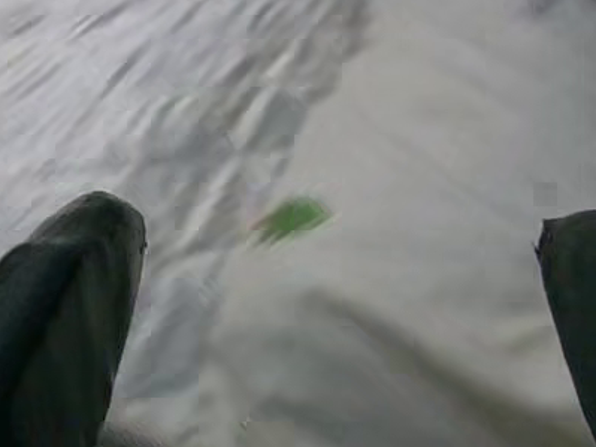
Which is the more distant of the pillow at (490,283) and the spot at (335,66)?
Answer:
My answer is the spot at (335,66).
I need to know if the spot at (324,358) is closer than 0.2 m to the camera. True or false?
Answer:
false
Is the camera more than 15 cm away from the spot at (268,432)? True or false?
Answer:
true
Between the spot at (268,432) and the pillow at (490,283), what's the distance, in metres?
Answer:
That's roughly 0.144 m.
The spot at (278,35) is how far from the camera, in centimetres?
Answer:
Estimated at 71.3 cm.
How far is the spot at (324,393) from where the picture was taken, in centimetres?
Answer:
That's 31.6 cm.
